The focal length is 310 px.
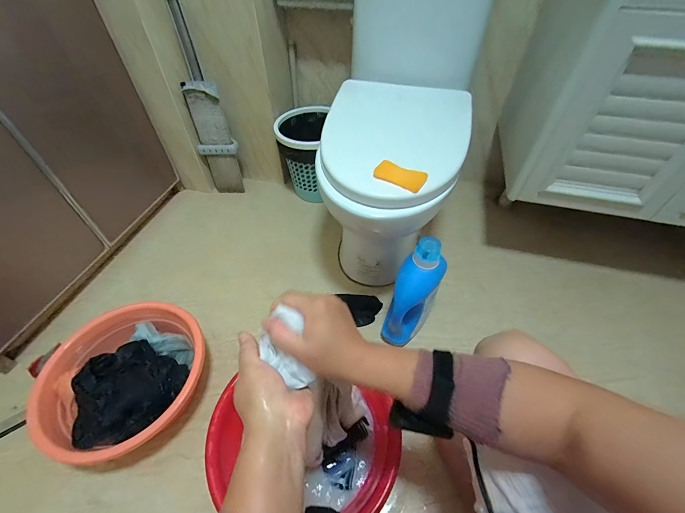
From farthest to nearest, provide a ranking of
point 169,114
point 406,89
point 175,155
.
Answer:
point 175,155 → point 169,114 → point 406,89

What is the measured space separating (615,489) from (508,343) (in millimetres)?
186

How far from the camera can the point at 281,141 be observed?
39.63 inches

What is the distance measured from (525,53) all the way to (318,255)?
838 millimetres

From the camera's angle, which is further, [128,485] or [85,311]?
[85,311]

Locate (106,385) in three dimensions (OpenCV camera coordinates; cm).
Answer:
(-50.7, 27.7, 65.9)

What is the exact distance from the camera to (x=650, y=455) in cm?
22.5

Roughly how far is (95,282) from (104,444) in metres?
0.54

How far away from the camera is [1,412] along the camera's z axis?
0.73 meters

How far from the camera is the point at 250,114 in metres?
1.08

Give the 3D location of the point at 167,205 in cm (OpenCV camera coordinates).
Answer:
(-67.2, -19.7, 118.1)

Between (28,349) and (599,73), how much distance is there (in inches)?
58.11

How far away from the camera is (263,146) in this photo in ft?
3.79

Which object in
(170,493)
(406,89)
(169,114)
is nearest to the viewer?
(170,493)

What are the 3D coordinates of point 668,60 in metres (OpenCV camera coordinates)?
(0.587, -0.353, 0.554)

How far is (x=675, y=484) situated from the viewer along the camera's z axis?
0.21 m

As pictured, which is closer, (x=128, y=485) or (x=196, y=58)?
(x=128, y=485)

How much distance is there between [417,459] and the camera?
2.142ft

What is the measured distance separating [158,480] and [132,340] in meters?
0.31

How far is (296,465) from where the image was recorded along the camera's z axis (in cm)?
27.8

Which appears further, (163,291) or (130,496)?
(163,291)

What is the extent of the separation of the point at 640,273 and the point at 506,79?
0.74 metres

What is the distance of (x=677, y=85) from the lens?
567mm
